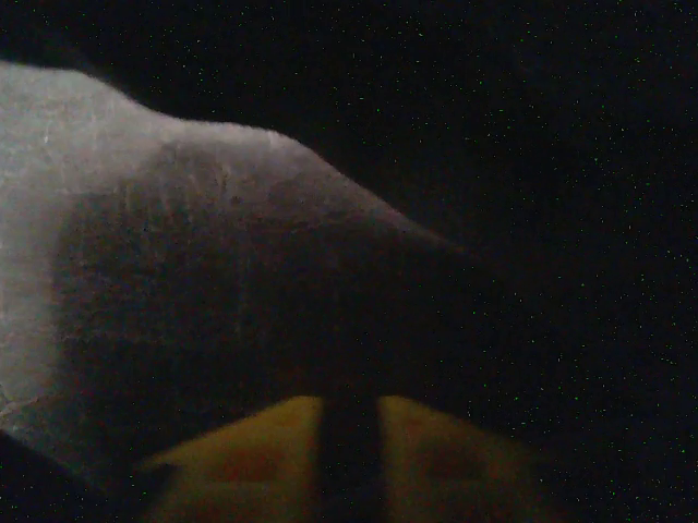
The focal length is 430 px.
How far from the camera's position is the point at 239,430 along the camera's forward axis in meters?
0.075

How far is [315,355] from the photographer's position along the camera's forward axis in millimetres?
89

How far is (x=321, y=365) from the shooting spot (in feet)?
0.293

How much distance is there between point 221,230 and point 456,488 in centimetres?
6.3

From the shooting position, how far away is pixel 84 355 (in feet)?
0.300

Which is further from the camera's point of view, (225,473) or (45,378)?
(45,378)

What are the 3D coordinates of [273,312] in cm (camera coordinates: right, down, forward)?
(-1.7, 1.1, 8.9)

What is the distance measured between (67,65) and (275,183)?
50 millimetres

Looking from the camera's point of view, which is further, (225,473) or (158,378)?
(158,378)

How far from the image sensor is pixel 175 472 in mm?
63

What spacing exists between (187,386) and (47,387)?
0.031 metres

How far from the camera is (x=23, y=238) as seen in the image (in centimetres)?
9.0

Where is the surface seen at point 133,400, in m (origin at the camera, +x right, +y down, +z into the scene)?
(-0.048, 0.031, 0.092)

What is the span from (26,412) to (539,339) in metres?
0.112

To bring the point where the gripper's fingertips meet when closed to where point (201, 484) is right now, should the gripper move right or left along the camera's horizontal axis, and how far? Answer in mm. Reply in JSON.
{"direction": "left", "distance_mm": 22}

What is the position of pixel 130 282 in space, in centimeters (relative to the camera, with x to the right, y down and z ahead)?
(-4.7, 0.5, 9.0)

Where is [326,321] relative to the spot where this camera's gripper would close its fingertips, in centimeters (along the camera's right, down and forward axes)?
(-0.6, -2.2, -0.5)

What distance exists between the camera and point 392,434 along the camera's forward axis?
74 millimetres

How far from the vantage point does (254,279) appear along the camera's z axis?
0.290ft

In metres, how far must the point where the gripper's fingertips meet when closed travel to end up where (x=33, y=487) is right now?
0.073

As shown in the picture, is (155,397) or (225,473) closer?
(225,473)

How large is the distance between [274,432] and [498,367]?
4.7 cm

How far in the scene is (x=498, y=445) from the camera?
70mm
